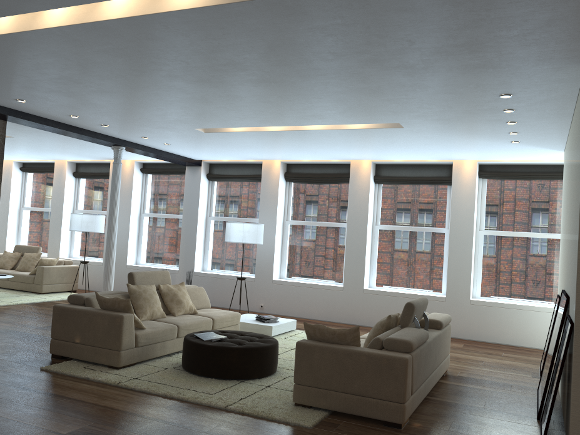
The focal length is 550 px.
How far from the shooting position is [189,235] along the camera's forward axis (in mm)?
11696

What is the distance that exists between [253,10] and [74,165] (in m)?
11.0

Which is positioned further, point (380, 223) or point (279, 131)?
point (380, 223)

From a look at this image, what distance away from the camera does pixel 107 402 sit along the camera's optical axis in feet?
15.5

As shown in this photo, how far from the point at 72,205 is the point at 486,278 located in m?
9.60

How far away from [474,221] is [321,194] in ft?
9.77

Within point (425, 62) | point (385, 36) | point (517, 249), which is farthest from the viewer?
point (517, 249)

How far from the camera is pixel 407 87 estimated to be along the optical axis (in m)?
5.27

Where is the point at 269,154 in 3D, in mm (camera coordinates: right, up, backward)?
(-378, 1143, -10132)

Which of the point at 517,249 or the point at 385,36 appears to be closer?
the point at 385,36

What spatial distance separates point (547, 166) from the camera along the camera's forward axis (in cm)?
925

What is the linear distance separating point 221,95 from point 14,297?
7081mm

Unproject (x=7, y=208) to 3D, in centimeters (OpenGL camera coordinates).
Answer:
(-715, 22, -1398)

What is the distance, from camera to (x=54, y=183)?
13.4 m

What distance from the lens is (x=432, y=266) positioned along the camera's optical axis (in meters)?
9.95

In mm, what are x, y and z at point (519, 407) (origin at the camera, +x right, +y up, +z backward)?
(2245, -1854, -5456)

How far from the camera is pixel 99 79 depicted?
224 inches

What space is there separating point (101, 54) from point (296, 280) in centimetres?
693

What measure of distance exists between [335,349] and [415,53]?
2.53m

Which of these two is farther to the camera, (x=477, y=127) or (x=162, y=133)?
(x=162, y=133)

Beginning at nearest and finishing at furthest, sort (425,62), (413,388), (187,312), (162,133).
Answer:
(425,62)
(413,388)
(187,312)
(162,133)

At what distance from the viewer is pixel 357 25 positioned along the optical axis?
385cm

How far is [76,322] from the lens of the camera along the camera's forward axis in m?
6.00
